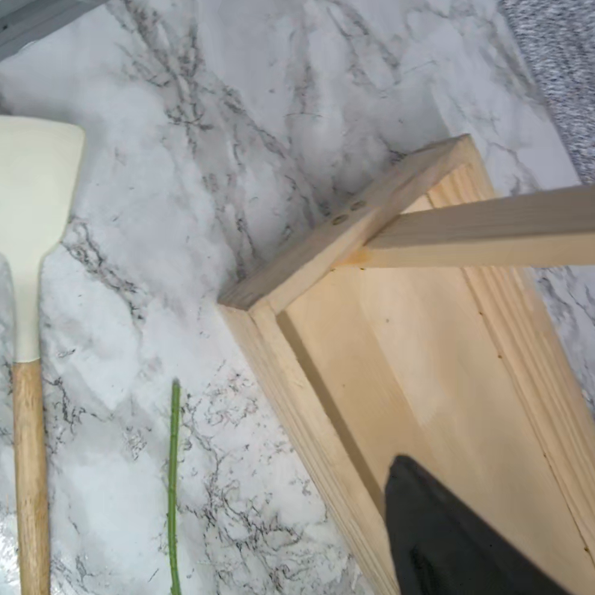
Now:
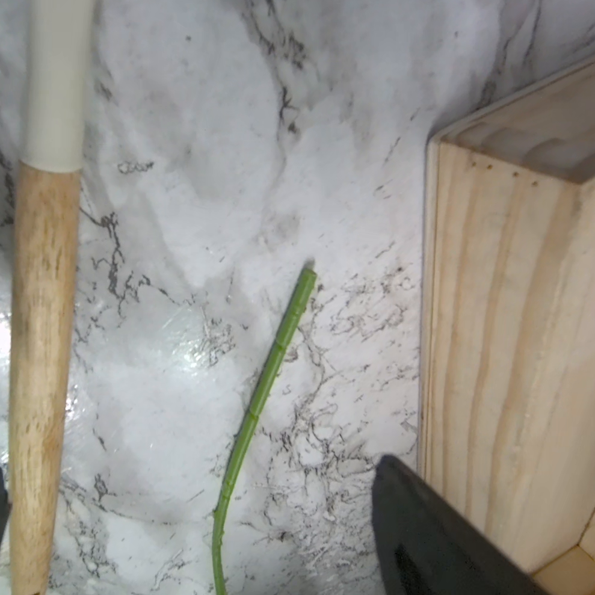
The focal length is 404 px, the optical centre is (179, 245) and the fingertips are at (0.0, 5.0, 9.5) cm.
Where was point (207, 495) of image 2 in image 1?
[162, 574]
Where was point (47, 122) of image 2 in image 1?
[22, 343]
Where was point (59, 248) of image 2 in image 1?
[32, 395]
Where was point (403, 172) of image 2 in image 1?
[211, 322]
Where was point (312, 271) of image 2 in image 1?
[178, 385]
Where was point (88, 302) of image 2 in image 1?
[54, 428]
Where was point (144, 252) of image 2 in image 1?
[79, 394]
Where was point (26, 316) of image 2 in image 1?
[20, 433]
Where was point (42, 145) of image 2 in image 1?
[21, 351]
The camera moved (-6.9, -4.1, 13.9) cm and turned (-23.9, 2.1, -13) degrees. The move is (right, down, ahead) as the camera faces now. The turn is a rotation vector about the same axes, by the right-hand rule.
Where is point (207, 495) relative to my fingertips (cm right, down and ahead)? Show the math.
In image 1: (162, 574)
Lens distortion: small
With the camera's turn undone = (162, 574) rotated by (23.9, -2.1, 13) degrees = (109, 346)
Shift in y = 346 - 495 = -149 px
Pixels from centre = 346 - 245 = 101 px
Depth = (focal length × move down - pixels from centre × move ahead) / shift = (404 × (-4.1) - 101 × 13.9) / (-149) = (-1656.4 - 1403.9) / (-149) = -3060.3 / (-149) = 20.5 cm
Right of the camera ≈ 1.4 cm
Down from the camera ≈ 11.9 cm
From the fingertips = (right, down, depth) - fingertips = (1.4, 11.9, 20.5) - (0.0, 5.0, 9.5) = (1.4, 6.9, 11.0) cm
Is that point where the fingertips would close? no
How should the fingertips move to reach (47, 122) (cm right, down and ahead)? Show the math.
In image 1: (22, 343)
Lens distortion: small
With the camera's turn undone = (22, 343) rotated by (23.9, -2.1, 13) degrees = (5, 133)
Shift in x = 5 - 47 = -42 px
Pixels from centre = 5 - 179 = -174 px
Depth = (focal length × move right - pixels from centre × move ahead) / shift = (404 × (-6.9) - (-174) × 13.9) / (-42) = (-2787.6 - (-2418.6)) / (-42) = -369 / (-42) = 8.8 cm
Right of the camera ≈ -2.9 cm
Down from the camera ≈ -2.5 cm
From the fingertips = (right, down, depth) - fingertips = (-2.9, -2.5, 8.8) - (0.0, 5.0, 9.5) = (-2.9, -7.5, -0.7) cm
Is that point where the fingertips would close? no
